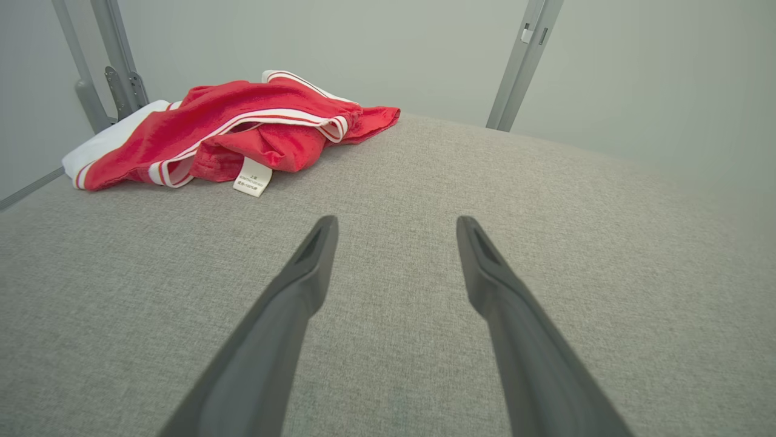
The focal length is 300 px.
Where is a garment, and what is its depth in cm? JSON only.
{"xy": [270, 122], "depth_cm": 25.8}
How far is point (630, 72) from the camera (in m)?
0.670
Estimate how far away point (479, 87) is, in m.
0.724
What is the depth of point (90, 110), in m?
0.689
